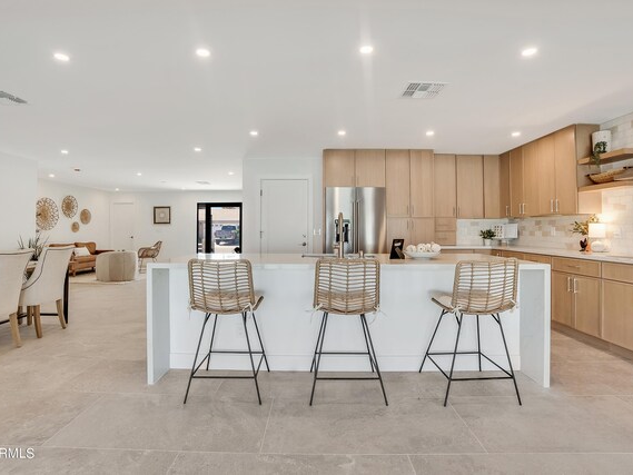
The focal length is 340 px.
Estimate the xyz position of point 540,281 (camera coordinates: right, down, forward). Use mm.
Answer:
(1660, 330, 2579)

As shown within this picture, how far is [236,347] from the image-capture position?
109 inches

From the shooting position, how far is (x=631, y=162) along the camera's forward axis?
3.73 meters

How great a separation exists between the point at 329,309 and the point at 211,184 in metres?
7.96

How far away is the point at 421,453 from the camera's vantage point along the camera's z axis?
1.76 meters

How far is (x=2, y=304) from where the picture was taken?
317 centimetres

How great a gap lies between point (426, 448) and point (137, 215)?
11429mm

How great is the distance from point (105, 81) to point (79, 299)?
419cm

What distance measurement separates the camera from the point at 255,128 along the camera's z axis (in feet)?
14.2

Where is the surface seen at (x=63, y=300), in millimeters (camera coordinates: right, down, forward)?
(-3217, 807, 4314)

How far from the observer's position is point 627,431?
78.1 inches

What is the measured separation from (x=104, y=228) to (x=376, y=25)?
11.4 metres

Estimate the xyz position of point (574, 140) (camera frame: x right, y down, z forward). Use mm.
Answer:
(3051, -1145, 4114)

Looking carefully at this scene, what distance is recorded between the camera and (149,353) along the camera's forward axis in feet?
8.27

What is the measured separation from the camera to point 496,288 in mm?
2293

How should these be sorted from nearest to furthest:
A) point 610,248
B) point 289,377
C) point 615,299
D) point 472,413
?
point 472,413 → point 289,377 → point 615,299 → point 610,248

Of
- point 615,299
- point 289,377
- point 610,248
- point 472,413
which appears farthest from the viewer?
point 610,248

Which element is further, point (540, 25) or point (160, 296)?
point (160, 296)

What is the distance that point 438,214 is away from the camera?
18.5ft

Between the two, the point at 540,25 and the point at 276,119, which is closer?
the point at 540,25

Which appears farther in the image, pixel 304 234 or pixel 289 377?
pixel 304 234

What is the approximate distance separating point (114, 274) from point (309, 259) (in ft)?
21.5

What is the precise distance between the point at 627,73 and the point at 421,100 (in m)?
1.61
